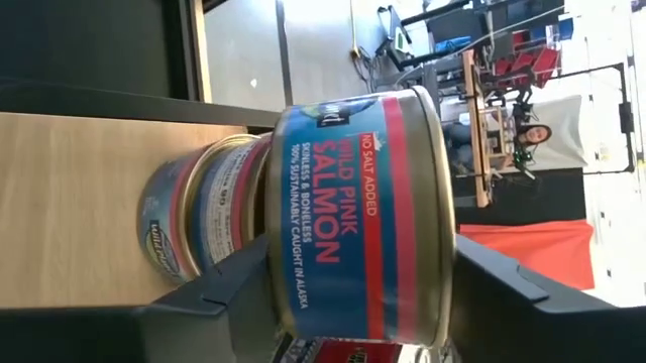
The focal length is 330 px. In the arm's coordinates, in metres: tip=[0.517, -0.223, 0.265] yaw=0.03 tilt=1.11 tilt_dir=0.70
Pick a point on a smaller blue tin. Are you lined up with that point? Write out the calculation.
Smaller blue tin: at (192, 218)
Going straight down, the gripper lands at: (155, 244)
Error right in the picture ≈ -0.015 m (as if seen from straight overhead; perspective puts the point's pixel right of the landing spot)
Error up in the picture ≈ 0.009 m
Picture right, in the arm's axes = (cos(yaw), sin(yaw)) = (cos(0.03), sin(0.03)) = (1.000, 0.030)
Picture up, in the arm's axes = (-sin(yaw), cos(yaw)) = (-0.030, 1.000)
Move = error right · picture right + error up · picture up = -0.015 · (1.000, 0.030) + 0.009 · (-0.030, 1.000) = (-0.015, 0.009) m
New position = tip + move = (0.517, -0.223) + (-0.015, 0.009) = (0.502, -0.214) m
Length of the move = √((-0.015)² + 0.009²) = 0.017 m
Lined up (within 0.02 m)? 0.017 < 0.02, so yes
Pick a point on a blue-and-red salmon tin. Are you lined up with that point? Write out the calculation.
Blue-and-red salmon tin: at (352, 222)
Going straight down, the gripper lands at: (155, 244)
Error right in the picture ≈ -0.028 m (as if seen from straight overhead; perspective puts the point's pixel right of the landing spot)
Error up in the picture ≈ 0.002 m
Picture right, in the arm's axes = (cos(yaw), sin(yaw)) = (cos(0.03), sin(0.03)) = (1.000, 0.030)
Picture up, in the arm's axes = (-sin(yaw), cos(yaw)) = (-0.030, 1.000)
Move = error right · picture right + error up · picture up = -0.028 · (1.000, 0.030) + 0.002 · (-0.030, 1.000) = (-0.028, 0.001) m
New position = tip + move = (0.517, -0.223) + (-0.028, 0.001) = (0.489, -0.222) m
Length of the move = √((-0.028)² + 0.001²) = 0.028 m
Lined up (within 0.02 m)? 0.028 ≥ 0.02, so no
